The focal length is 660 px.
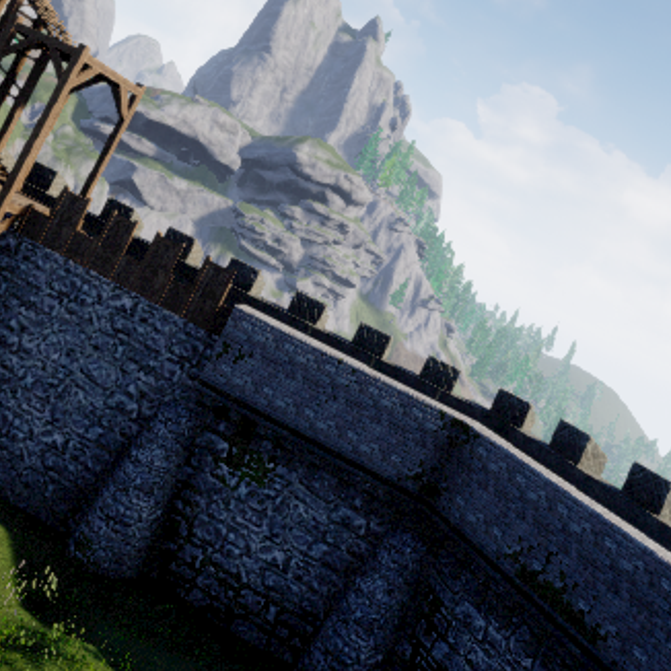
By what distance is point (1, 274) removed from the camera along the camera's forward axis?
24.4 metres

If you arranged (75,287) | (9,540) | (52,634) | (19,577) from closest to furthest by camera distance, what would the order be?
1. (52,634)
2. (19,577)
3. (9,540)
4. (75,287)

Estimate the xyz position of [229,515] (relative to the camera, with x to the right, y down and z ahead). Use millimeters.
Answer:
(-3202, 5446, 22670)

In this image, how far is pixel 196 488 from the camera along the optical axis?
22.9m

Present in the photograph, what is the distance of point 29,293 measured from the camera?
79.3 feet

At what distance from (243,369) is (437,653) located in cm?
974

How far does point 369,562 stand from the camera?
21.1 metres

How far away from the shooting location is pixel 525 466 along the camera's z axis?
18.1 metres

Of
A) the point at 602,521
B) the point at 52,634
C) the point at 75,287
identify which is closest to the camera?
the point at 602,521

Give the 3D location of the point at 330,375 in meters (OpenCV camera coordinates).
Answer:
(-0.05, 1.09, 21.31)

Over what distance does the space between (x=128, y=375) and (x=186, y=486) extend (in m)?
4.12

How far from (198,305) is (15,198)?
28.8ft

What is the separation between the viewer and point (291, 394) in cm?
2161

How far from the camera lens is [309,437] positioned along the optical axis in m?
21.4

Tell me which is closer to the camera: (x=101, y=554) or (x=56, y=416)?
(x=101, y=554)

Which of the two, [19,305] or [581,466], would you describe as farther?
[19,305]

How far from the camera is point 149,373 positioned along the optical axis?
76.2ft

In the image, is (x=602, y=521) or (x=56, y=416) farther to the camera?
(x=56, y=416)

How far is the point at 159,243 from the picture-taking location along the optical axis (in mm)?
23034

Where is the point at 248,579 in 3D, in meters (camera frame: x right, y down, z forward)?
(-2.55, 7.30, 22.55)

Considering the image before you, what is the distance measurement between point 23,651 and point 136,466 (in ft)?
22.7

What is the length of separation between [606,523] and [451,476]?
5.13m

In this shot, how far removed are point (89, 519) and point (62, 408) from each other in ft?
13.0
